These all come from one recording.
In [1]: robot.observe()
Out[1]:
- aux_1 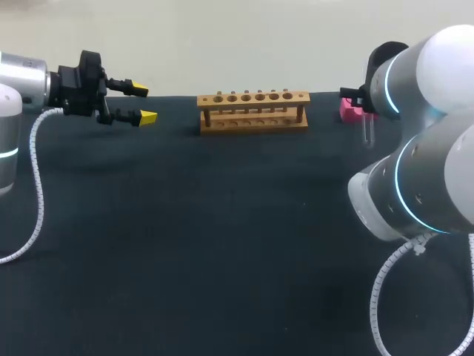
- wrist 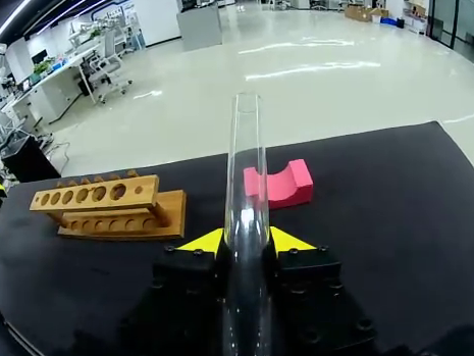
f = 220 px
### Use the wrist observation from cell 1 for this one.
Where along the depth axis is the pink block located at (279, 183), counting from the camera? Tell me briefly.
Roughly 0.257 metres from the viewpoint.

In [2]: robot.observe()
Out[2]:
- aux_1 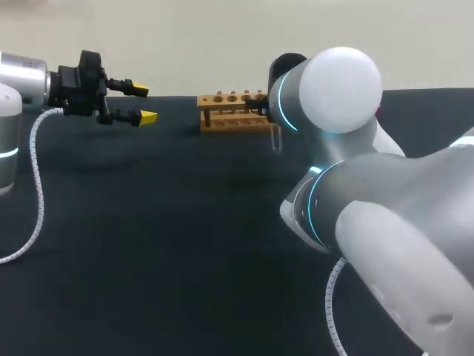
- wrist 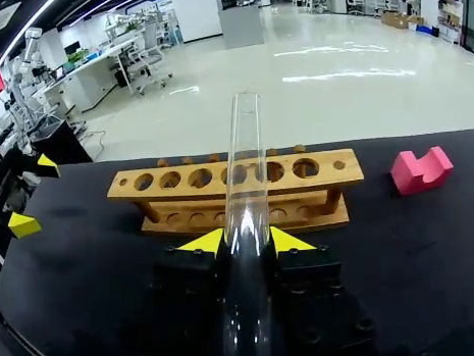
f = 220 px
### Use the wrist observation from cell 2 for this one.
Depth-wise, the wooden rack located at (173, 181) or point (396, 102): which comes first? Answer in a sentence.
The wooden rack located at (173, 181) is nearer the lens.

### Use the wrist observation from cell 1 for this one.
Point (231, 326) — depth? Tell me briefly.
Estimated at 0.089 metres.

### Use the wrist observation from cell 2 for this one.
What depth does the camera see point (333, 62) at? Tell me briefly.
Estimated at 2.258 metres.

